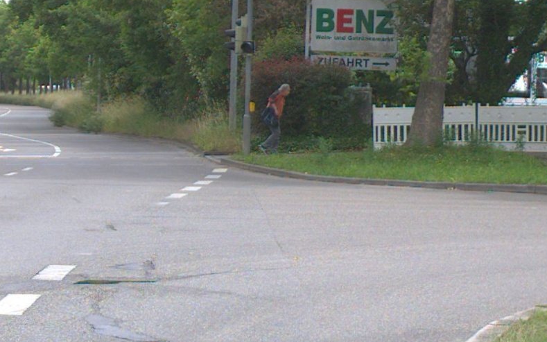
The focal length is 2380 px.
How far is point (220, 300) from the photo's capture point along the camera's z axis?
1727 cm

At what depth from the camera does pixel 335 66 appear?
177 feet

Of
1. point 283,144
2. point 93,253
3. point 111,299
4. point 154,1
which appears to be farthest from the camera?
point 154,1

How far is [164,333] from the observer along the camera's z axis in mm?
14883

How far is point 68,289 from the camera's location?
17735 millimetres

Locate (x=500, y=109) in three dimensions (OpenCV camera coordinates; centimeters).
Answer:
(470, -126, 4930)

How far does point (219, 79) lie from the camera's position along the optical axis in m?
69.5

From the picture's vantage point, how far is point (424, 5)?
2173 inches

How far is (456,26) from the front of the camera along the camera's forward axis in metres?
46.5

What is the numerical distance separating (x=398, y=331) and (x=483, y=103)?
38978 millimetres

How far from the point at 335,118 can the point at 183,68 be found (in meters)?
21.7

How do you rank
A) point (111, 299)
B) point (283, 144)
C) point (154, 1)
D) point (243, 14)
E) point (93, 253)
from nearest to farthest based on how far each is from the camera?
1. point (111, 299)
2. point (93, 253)
3. point (283, 144)
4. point (243, 14)
5. point (154, 1)

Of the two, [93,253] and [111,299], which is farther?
[93,253]

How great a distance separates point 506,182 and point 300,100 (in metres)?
14.3

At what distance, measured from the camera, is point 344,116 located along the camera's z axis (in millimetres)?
53766

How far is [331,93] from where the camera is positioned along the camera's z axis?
53484 mm

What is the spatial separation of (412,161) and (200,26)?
18988mm

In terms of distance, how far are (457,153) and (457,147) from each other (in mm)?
740

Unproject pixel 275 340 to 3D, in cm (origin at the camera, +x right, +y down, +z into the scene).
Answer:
(1, 103, 1452)

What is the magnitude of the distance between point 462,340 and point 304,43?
4116cm

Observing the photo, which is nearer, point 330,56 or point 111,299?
point 111,299

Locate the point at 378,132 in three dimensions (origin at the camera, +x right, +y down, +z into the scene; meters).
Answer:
(2.38, -0.86, 53.69)
